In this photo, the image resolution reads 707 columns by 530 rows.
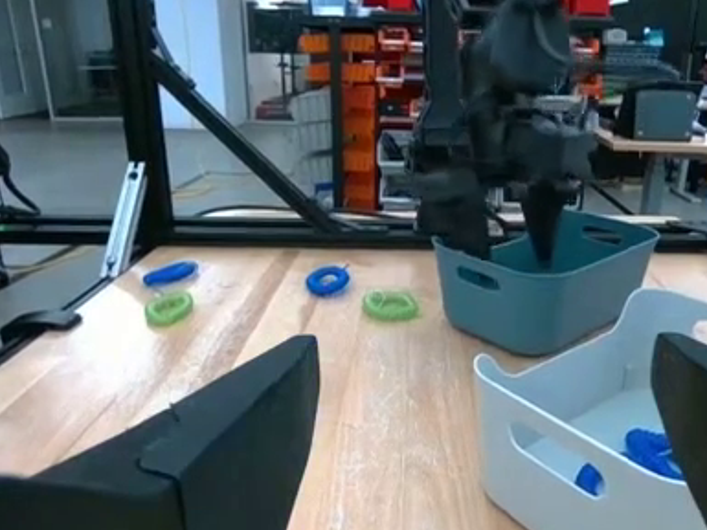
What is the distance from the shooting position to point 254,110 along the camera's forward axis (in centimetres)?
504.4

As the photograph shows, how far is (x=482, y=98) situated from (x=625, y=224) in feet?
0.688

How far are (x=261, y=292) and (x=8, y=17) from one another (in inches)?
208.22

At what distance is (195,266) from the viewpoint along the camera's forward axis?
26.90 inches

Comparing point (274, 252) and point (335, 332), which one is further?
point (274, 252)

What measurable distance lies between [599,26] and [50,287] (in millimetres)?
2636

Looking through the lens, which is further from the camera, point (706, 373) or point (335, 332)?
point (335, 332)

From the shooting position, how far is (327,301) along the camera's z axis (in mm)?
601

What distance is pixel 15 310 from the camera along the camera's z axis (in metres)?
2.694

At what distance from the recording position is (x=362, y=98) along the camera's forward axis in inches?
102.01

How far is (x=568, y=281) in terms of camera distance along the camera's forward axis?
441mm

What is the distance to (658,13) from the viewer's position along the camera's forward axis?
405.0 cm

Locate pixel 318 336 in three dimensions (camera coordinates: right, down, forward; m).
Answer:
(-0.029, 0.063, 0.529)

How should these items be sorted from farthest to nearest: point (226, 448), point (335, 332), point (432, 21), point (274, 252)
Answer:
point (274, 252) > point (432, 21) > point (335, 332) > point (226, 448)

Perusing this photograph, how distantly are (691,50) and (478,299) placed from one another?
450.7 centimetres

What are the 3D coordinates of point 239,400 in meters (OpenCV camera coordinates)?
(-0.014, 0.018, 0.079)

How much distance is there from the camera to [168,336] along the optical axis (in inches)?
21.28

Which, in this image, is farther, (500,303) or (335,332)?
(335,332)

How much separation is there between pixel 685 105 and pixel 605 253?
189.3 cm

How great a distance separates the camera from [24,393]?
0.460 meters

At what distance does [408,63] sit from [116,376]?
2110 mm

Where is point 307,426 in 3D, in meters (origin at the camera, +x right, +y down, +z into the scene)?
(-0.007, 0.027, 0.100)

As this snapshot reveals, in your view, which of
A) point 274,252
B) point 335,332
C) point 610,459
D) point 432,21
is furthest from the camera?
point 274,252
